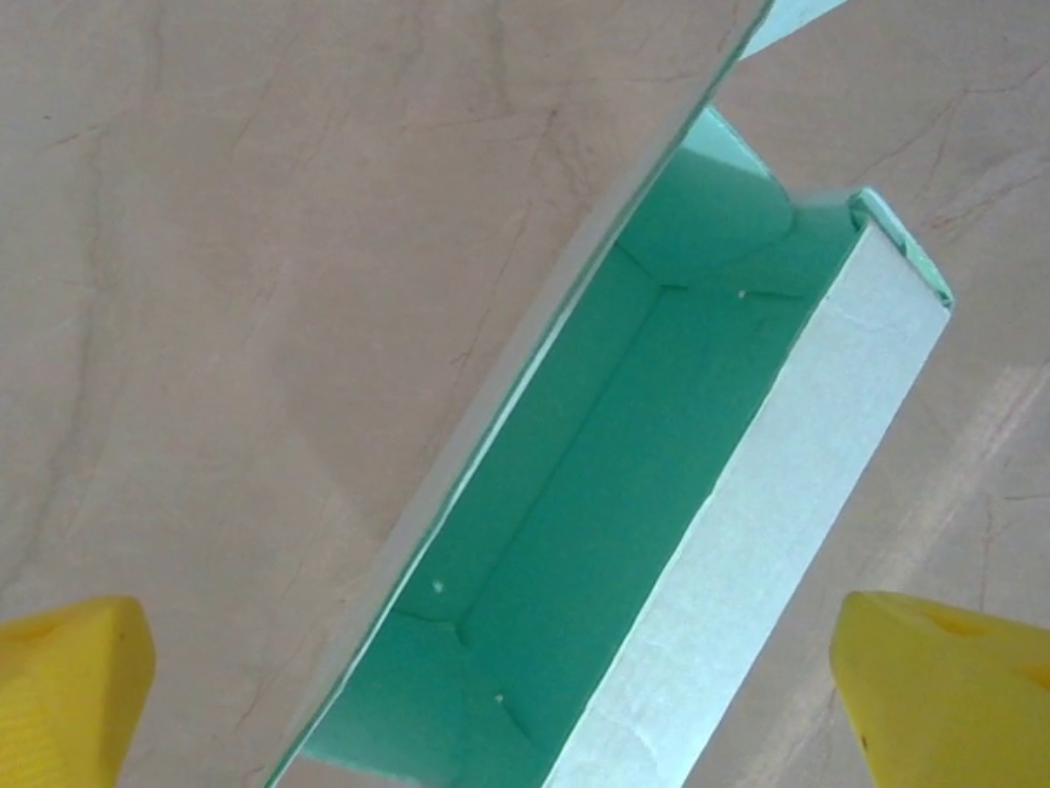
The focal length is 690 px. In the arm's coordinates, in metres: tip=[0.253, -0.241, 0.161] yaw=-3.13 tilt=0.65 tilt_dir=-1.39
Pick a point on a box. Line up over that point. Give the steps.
Box: at (494, 701)
Where the gripper would land: (538, 557)
Offset right in the image ≈ -0.012 m
Offset up in the image ≈ -0.038 m
Image right, in the arm's axes = (cos(yaw), sin(yaw)) = (cos(-3.13), sin(-3.13)) = (-1.000, -0.012)
Image up, in the arm's axes = (-sin(yaw), cos(yaw)) = (0.012, -1.000)
Move = offset right × image right + offset up × image up = -0.012 × (-1.000, -0.012) + (-0.038) × (0.012, -1.000) = (0.012, 0.038) m
Target = tip + move = (0.253, -0.241) + (0.012, 0.038) = (0.265, -0.203) m
Length of the move = √(0.012² + 0.038²) = 0.040 m
Lined up before the move (within 0.02 m)? 0.040 ≥ 0.02, so no
